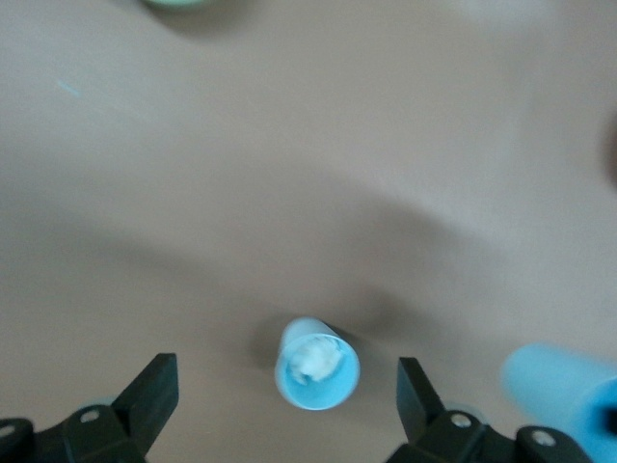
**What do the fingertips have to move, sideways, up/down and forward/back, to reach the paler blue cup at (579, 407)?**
right by 28.0 cm, down by 12.8 cm and forward by 19.8 cm

